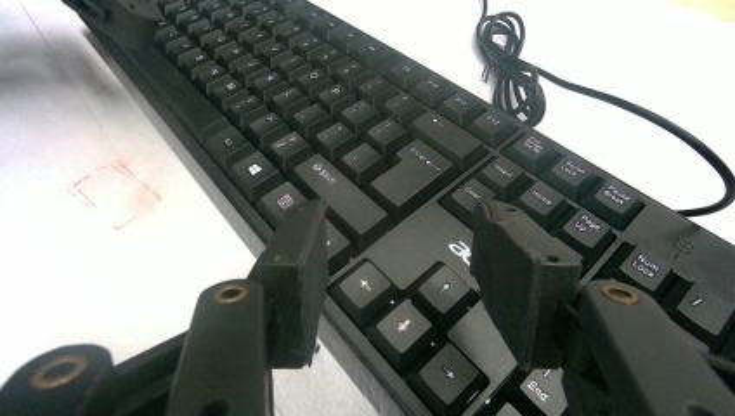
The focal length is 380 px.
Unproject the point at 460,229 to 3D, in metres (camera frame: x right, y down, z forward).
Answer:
(0.036, 0.008, 0.145)

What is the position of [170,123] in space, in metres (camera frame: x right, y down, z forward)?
(-0.101, -0.044, 0.193)

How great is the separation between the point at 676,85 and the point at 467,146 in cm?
17.4

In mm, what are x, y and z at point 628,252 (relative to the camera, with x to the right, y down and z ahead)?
(93, 16, 133)

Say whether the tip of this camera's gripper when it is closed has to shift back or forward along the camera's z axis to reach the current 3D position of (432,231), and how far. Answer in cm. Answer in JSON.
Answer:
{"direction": "forward", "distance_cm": 3.2}

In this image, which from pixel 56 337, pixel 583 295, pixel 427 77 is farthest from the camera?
pixel 427 77

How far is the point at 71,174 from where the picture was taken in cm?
18.9

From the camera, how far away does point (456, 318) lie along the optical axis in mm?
124

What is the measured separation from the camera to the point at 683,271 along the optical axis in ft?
0.43

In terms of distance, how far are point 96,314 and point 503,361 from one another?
0.15m

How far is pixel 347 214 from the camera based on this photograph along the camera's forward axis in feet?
0.48

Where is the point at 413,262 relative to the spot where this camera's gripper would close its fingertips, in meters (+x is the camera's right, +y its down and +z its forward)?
(0.008, 0.011, 0.025)

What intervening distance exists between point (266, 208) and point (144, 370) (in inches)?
3.70

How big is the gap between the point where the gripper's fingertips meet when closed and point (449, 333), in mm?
38

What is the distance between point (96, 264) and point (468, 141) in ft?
0.55

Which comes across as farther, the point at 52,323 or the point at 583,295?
the point at 52,323

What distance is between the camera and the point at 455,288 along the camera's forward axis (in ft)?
0.42

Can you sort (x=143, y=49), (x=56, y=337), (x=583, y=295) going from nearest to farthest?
1. (x=583, y=295)
2. (x=56, y=337)
3. (x=143, y=49)

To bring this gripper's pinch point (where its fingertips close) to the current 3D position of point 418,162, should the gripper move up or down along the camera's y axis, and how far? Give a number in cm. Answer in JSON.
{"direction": "up", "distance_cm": 2.8}

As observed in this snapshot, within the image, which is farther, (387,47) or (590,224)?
(387,47)

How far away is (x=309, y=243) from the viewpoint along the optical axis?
80mm

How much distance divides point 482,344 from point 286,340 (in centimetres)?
7.2

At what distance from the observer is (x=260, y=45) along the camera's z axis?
8.69 inches

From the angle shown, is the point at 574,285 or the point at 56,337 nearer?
the point at 574,285

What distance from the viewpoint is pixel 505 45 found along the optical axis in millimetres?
255

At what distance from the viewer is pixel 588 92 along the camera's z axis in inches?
6.45

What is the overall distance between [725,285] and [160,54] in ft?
0.95
